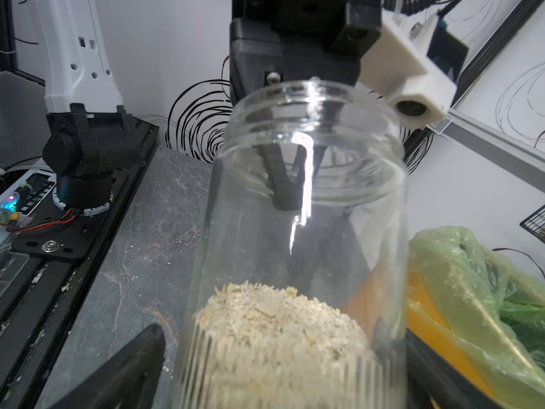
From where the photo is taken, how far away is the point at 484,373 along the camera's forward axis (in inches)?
5.14

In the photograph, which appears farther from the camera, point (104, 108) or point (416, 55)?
point (104, 108)

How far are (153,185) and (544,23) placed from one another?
0.98 meters

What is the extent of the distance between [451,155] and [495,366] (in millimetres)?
713

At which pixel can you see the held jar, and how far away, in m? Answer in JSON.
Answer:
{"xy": [302, 212], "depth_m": 0.064}

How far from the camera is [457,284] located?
16.2cm

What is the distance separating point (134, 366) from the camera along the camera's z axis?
7.5 centimetres

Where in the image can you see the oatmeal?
(282,329)

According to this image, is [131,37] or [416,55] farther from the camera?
[131,37]

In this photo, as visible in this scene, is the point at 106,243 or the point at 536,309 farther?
the point at 106,243

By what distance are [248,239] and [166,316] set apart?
29.9 centimetres

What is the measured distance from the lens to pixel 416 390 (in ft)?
0.26

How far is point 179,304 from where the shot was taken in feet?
1.06

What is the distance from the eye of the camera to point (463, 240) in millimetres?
232

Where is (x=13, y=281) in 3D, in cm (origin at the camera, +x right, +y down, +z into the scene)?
(-28.1, 7.8, 25.3)

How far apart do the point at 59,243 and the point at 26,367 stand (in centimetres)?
12.9

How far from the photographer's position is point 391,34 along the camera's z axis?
12.1cm

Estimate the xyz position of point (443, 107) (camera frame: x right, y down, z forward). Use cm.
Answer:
(10.5, -5.5, 13.7)

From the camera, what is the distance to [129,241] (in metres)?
0.35
